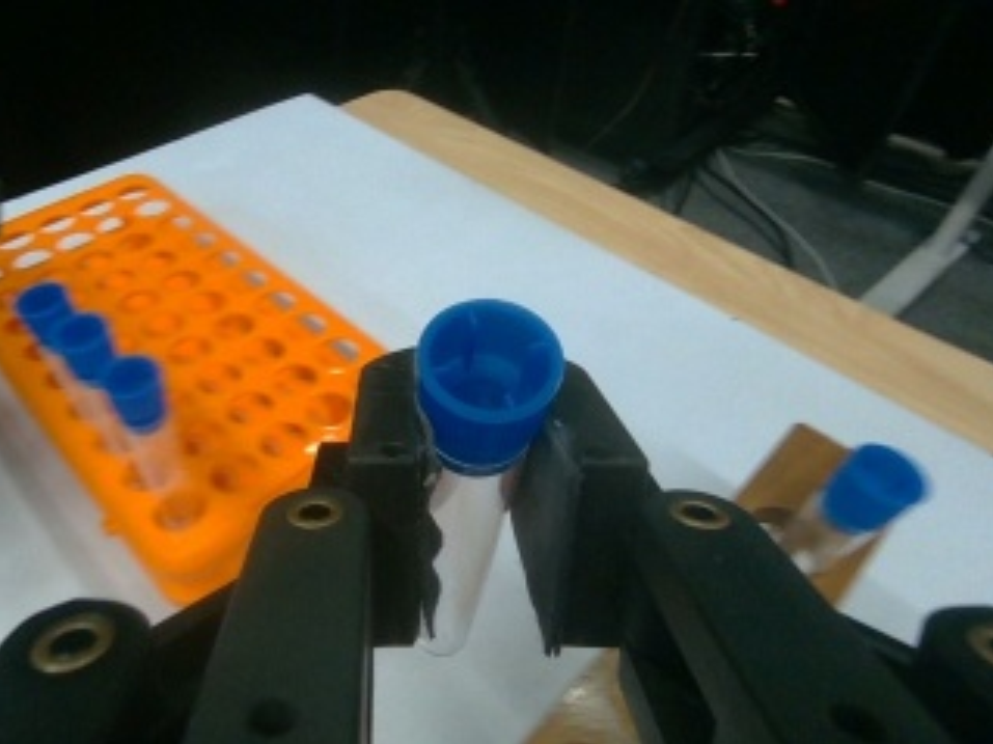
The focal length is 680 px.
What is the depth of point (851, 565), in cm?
17.8
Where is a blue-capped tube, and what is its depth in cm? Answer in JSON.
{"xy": [876, 487], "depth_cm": 14.8}
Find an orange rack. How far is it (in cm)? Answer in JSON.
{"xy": [263, 353], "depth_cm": 29.6}
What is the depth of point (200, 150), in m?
0.51
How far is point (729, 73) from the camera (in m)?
1.61
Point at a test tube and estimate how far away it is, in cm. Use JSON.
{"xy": [132, 378], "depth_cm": 18.5}
